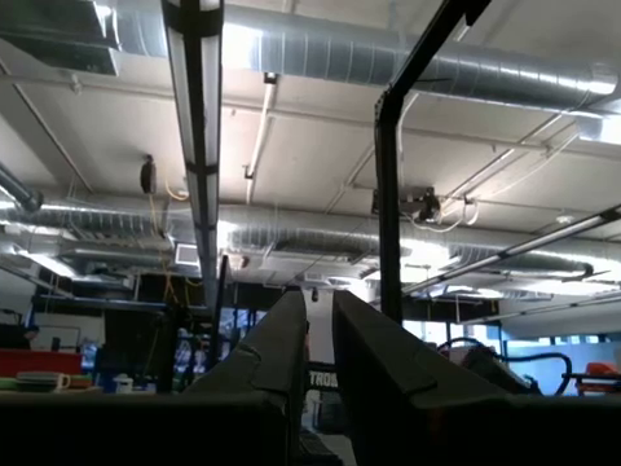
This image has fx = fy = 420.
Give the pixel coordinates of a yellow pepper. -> Not visible
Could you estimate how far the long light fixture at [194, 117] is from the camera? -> About 199 centimetres
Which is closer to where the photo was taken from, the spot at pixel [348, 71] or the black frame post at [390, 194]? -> The black frame post at [390, 194]
